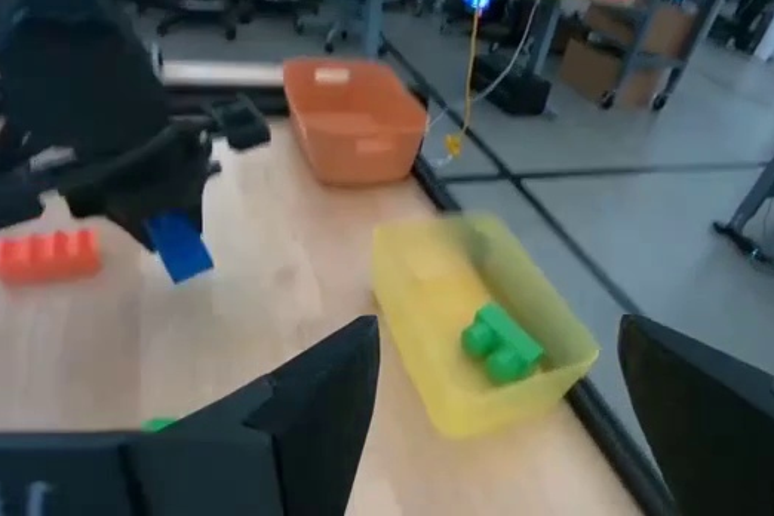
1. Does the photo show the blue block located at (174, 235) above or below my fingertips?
Above.
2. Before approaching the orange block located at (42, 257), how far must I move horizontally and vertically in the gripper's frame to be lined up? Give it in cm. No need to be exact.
33 cm left; 8 cm down.
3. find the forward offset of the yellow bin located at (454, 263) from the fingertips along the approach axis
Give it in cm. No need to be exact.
35 cm.
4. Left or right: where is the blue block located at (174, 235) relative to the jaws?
Left.
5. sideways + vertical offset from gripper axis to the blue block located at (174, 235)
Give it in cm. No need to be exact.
23 cm left; 6 cm down.
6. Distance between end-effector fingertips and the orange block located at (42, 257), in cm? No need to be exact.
42 cm.
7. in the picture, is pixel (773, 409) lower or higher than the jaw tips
Lower.
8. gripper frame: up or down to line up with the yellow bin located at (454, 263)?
Down.
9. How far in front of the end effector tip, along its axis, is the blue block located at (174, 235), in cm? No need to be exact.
25 cm.
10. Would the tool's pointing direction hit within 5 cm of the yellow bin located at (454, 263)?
No.
